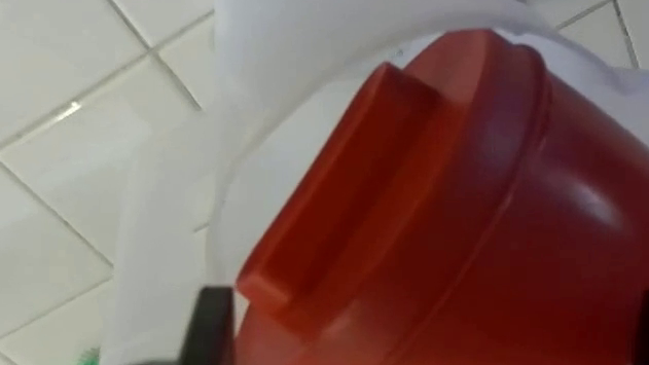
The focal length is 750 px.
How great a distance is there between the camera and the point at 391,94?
0.602ft

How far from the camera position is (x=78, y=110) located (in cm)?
41.4

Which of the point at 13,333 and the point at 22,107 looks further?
the point at 13,333

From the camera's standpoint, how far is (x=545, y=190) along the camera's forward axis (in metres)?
0.16

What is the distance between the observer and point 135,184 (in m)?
0.45

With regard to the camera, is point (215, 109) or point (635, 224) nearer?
point (635, 224)

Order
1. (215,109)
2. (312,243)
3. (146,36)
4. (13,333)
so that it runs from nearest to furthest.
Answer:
1. (312,243)
2. (146,36)
3. (215,109)
4. (13,333)

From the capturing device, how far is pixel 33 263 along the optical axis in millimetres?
470

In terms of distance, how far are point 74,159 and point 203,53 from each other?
0.328ft

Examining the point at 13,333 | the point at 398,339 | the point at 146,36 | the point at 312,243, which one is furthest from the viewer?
the point at 13,333

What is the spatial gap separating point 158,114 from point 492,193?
297 millimetres

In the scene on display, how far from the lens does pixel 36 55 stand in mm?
393

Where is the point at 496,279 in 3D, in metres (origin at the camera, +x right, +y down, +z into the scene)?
(0.036, 0.020, 0.157)

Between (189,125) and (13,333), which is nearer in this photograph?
(189,125)

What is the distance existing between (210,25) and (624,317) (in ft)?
0.94

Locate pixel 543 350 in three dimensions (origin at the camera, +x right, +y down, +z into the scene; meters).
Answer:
(0.046, 0.036, 0.160)

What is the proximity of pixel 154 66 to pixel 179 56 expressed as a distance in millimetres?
15

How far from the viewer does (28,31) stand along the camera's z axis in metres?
0.39

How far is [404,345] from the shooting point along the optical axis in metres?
0.16

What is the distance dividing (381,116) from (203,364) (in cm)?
8.2

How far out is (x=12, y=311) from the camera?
1.610ft

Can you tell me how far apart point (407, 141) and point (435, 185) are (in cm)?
2.5

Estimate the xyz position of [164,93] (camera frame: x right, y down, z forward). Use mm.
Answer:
(-88, -49, 415)
